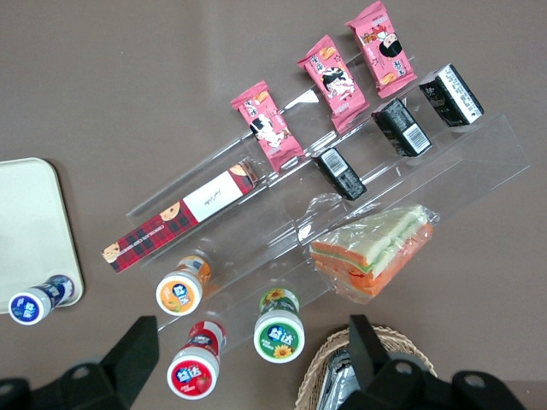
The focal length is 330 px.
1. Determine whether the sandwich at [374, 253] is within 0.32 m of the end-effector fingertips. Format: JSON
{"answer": true}
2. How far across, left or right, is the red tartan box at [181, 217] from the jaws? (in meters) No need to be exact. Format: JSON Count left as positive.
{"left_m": 0.12}
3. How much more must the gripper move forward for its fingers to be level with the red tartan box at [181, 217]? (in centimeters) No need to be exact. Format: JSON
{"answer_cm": 30}
